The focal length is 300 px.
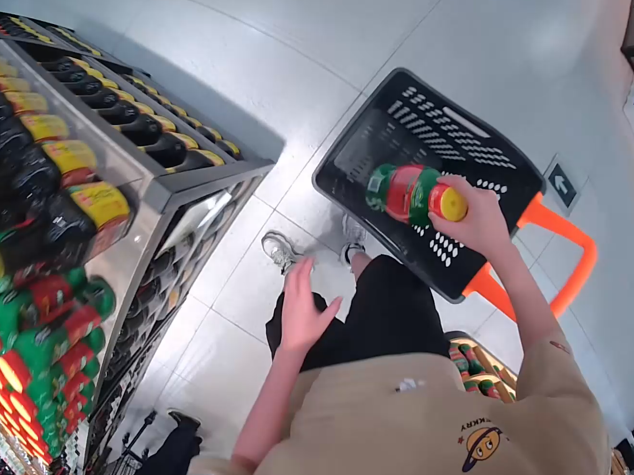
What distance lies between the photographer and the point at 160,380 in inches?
65.45

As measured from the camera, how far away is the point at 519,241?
1.273 m

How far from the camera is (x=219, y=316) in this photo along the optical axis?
56.79 inches

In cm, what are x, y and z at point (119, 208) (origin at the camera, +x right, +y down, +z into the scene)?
(-24.9, -3.9, 31.2)

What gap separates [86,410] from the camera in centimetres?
49.2

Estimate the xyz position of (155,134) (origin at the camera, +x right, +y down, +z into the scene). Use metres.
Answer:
(-0.354, -0.233, 0.554)

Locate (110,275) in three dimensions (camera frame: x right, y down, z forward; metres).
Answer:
(-0.335, 0.057, 0.394)

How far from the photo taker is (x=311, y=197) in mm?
1256

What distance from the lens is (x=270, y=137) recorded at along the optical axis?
1166 millimetres

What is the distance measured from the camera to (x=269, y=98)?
1128 millimetres

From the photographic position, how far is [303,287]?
0.443m

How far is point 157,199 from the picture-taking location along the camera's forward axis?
35.5 centimetres

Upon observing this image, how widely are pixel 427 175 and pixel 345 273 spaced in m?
0.871

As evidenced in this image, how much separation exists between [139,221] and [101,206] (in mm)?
81

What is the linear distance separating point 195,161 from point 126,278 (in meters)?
0.297
